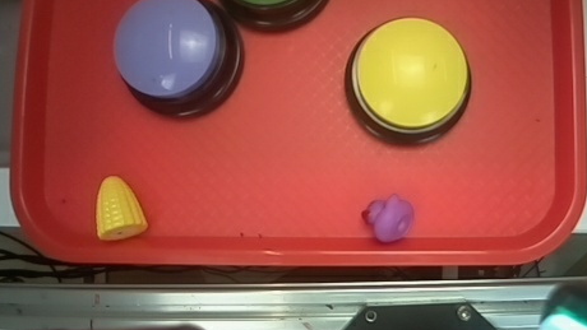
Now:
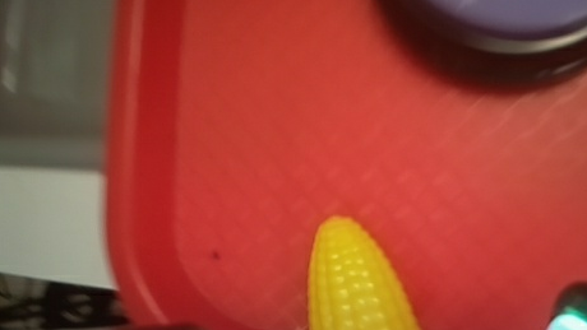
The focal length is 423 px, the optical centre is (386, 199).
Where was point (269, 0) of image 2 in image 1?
[86, 85]
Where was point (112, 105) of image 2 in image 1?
[15, 134]
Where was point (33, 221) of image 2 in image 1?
out of view
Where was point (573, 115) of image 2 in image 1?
[210, 128]
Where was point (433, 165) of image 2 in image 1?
[155, 152]
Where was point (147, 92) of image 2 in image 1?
[31, 128]
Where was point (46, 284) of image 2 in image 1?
out of view
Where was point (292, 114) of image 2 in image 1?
[96, 134]
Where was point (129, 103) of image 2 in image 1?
[22, 133]
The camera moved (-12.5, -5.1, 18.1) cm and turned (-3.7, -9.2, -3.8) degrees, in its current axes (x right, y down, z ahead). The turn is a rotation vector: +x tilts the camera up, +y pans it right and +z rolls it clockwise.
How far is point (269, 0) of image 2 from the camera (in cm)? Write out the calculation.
Same point in image 1: (86, 85)
Lens distortion: too large to triangulate
Depth ≈ 13.5 cm
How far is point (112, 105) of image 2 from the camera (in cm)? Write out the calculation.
Same point in image 1: (15, 134)
Lens distortion: too large to triangulate
Depth ≈ 12.8 cm
